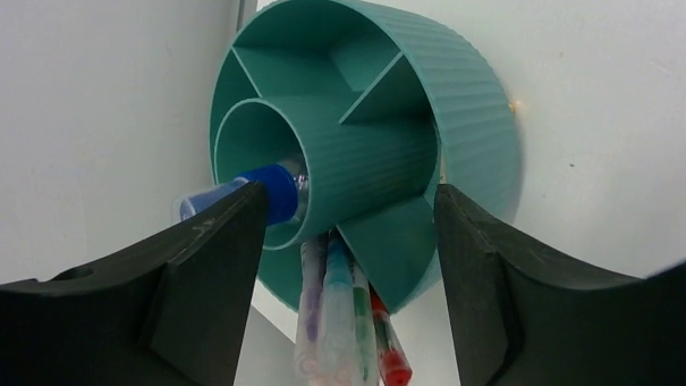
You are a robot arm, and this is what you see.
Operator: To line the red pen near (397, 372) up vertically with the blue-capped bottle near (284, 178) in the picture, must the red pen near (397, 372) slide to the right?
a. yes
b. no
Robot: b
Operator: If I want to set a napkin beside the blue-capped bottle near (284, 178) on the side facing the red pen near (397, 372), which side of the blue-capped bottle near (284, 178) is that in the image, right or left?
a. left
b. right
Robot: b
Operator: If paint floods the photo upward from the bottom, does the blue-capped bottle near (284, 178) stay clear of it longer than the red pen near (397, 372)?
a. yes
b. no
Robot: a
Operator: Using top-left origin pixel coordinates, which of the blue-capped bottle near (284, 178) or the red pen near (397, 372) has the minimum vertical coordinate?
a. the red pen
b. the blue-capped bottle
Robot: b
